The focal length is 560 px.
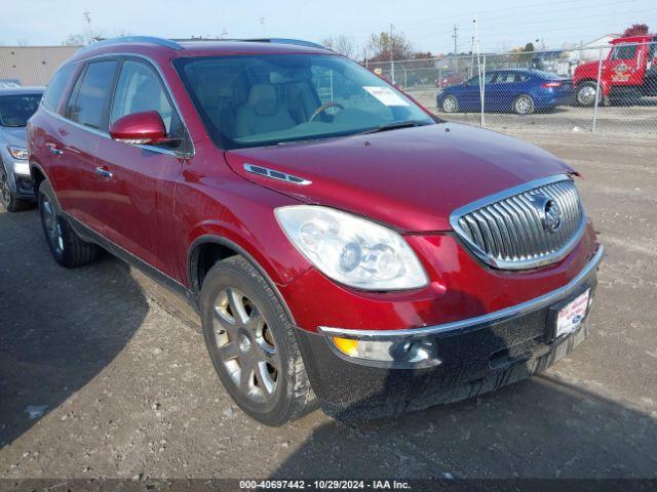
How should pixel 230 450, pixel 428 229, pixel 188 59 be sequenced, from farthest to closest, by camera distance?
pixel 188 59
pixel 230 450
pixel 428 229

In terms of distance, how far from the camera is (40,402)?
3.17m

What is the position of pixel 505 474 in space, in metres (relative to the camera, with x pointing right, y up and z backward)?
(0.77, -0.99, -2.45)

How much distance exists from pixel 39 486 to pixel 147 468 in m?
0.47

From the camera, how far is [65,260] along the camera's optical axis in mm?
5273

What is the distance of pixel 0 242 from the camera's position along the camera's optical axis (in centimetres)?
636

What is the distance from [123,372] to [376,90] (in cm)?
248

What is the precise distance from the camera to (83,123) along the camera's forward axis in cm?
429

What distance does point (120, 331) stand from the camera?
3990 millimetres

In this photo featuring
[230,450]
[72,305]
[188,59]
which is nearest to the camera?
[230,450]

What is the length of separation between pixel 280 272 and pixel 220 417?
1.04 m

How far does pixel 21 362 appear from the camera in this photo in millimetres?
3635

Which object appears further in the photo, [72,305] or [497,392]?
[72,305]

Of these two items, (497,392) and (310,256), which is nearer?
(310,256)

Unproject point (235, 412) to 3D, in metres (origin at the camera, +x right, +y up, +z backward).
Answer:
(-0.49, -0.89, -2.99)

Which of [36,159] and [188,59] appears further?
[36,159]

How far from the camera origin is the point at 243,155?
279cm

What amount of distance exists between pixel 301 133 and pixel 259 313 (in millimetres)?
1112

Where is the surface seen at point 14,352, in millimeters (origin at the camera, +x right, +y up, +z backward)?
(-2107, -714, -3779)

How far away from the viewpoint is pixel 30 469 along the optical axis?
2646 millimetres

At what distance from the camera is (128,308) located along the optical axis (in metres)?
4.38

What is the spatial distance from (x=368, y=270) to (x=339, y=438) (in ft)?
3.19

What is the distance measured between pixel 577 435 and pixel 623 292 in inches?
74.5
